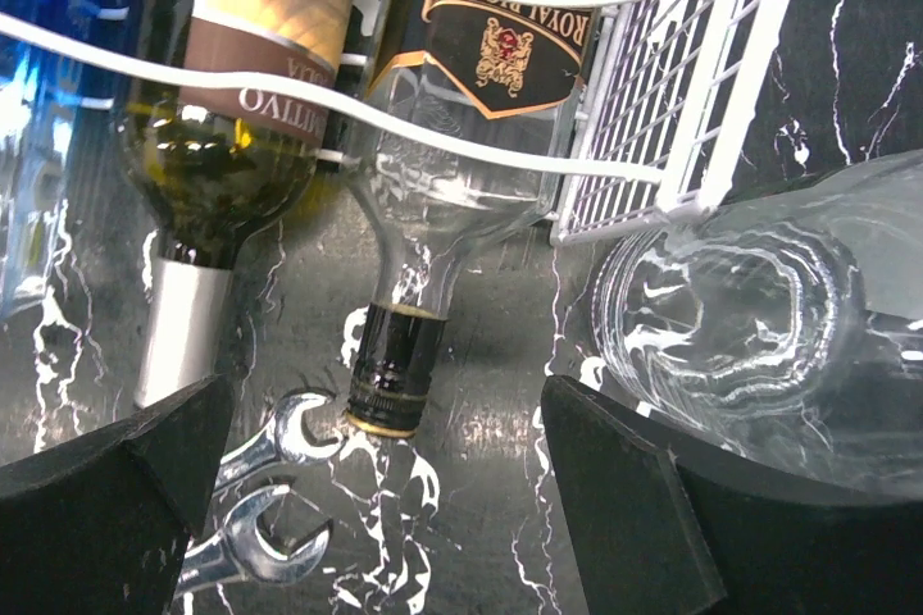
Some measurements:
tool tip to the bottle located at (221,146), distance please
1) 4.5 centimetres
2) 9.9 centimetres
3) 21.5 centimetres
4) 2.1 centimetres
2
